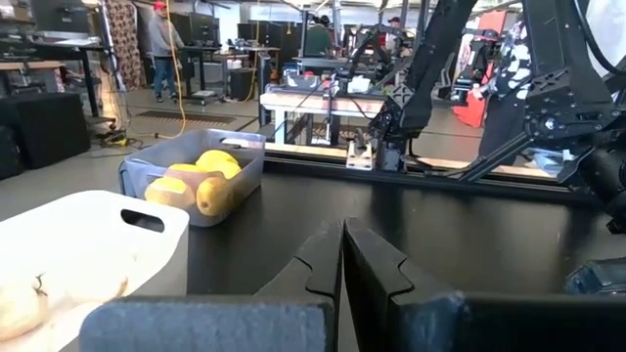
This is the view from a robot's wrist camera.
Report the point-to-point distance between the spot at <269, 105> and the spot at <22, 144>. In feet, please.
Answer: 8.1 feet.
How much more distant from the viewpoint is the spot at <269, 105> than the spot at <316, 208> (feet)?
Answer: 4.0 feet.
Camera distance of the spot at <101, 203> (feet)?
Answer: 1.1 feet.
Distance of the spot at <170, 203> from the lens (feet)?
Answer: 1.4 feet.
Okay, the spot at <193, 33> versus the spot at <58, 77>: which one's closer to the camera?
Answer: The spot at <58, 77>.
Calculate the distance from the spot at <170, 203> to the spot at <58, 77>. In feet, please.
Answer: 12.4 feet.
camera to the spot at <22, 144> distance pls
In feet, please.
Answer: 8.7 feet.
